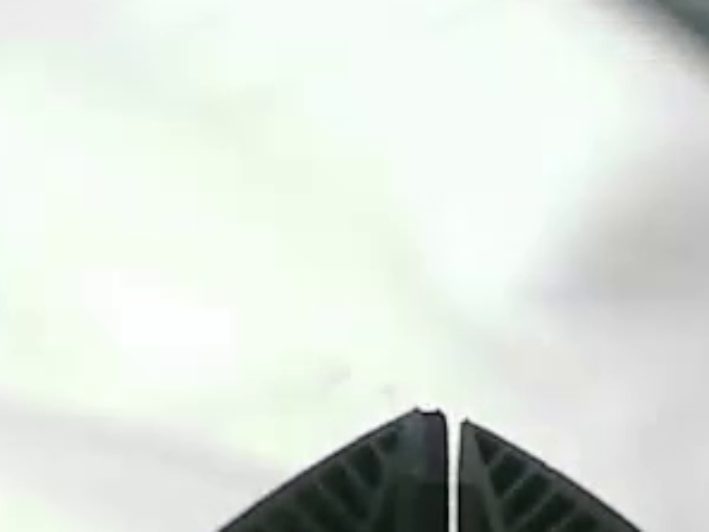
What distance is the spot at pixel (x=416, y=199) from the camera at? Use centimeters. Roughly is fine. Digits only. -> 17
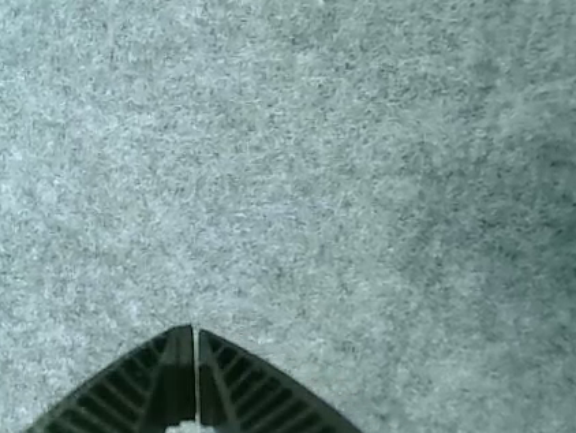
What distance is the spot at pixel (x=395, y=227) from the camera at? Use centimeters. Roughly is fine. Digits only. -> 21
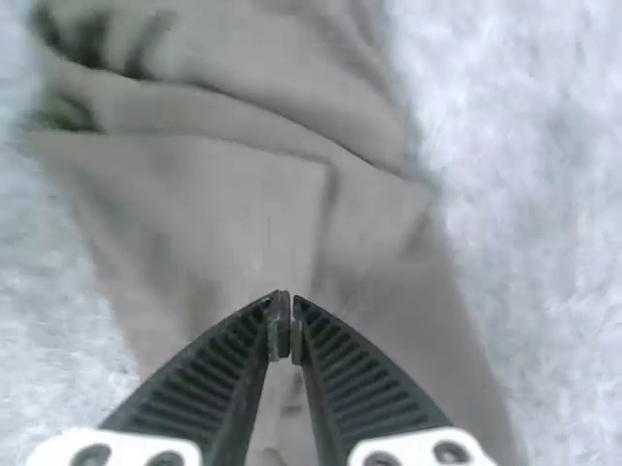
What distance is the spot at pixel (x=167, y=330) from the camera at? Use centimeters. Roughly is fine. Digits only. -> 17
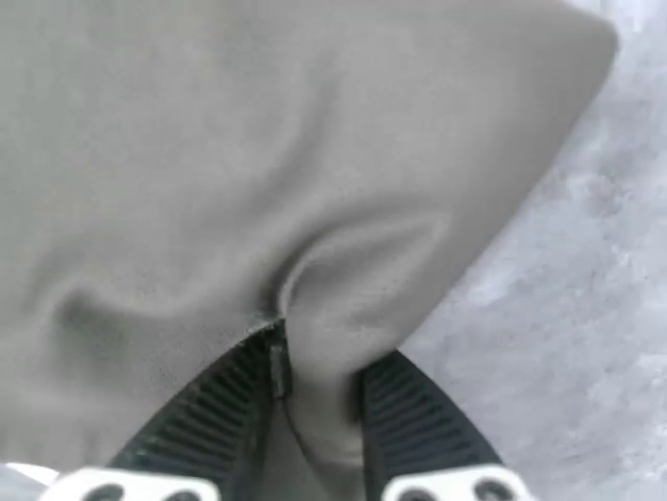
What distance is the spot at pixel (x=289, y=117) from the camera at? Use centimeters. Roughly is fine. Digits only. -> 11
